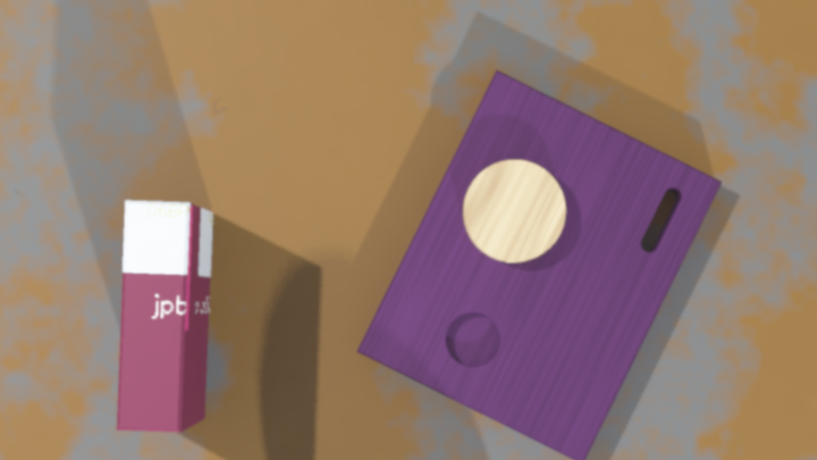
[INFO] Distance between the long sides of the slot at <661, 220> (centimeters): 0.5
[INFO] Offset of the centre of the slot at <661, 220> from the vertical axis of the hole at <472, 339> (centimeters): 5.9
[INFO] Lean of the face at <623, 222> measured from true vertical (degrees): 90
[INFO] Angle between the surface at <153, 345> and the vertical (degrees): 90
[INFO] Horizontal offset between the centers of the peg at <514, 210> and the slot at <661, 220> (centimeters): 3.9
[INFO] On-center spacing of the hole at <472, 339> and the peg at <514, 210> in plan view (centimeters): 3.5
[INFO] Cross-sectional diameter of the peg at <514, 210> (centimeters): 2.6
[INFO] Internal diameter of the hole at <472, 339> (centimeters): 1.4
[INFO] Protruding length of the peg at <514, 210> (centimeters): 0.6
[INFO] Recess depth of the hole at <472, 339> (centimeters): 0.3
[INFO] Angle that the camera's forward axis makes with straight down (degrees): 3
